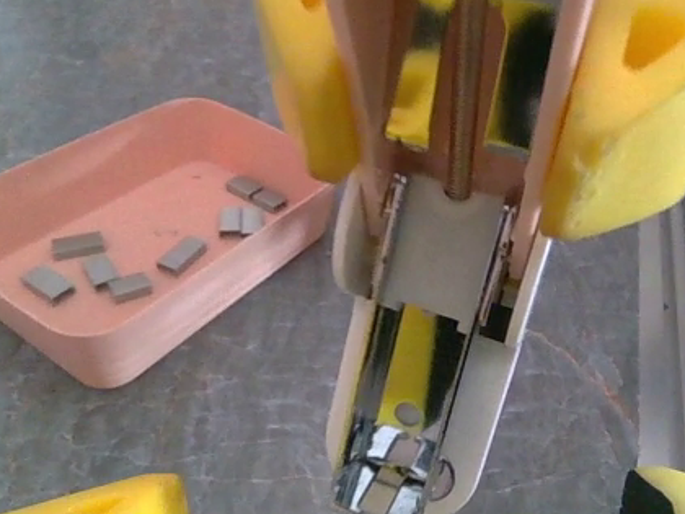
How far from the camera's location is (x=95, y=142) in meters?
0.38

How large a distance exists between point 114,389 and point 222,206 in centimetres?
14.2

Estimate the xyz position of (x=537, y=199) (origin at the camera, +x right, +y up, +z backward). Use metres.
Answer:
(0.021, 0.006, -0.067)

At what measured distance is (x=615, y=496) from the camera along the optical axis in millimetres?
264

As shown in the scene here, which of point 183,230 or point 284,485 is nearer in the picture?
point 284,485

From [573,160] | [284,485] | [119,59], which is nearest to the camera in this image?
[573,160]

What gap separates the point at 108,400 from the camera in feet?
0.96

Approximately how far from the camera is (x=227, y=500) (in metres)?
0.26

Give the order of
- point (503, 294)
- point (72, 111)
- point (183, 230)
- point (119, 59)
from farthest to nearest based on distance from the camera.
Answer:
point (119, 59), point (72, 111), point (183, 230), point (503, 294)

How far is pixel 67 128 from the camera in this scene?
0.47 metres

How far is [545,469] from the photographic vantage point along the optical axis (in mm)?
274

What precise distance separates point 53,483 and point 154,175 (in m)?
0.21

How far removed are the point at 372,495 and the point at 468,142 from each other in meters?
0.06

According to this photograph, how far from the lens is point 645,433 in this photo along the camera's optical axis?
28.9cm

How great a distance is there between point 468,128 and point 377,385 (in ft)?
0.14

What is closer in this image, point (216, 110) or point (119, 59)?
point (216, 110)

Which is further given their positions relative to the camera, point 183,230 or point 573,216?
point 183,230

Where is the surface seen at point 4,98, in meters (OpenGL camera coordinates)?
(-0.248, 0.116, -0.493)

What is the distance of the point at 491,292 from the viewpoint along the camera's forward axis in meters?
0.08

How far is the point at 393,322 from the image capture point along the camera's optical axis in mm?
89

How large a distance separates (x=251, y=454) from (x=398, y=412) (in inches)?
7.70

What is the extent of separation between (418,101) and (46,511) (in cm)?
6.6

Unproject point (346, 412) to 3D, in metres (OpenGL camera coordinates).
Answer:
(0.001, -0.024, -0.097)
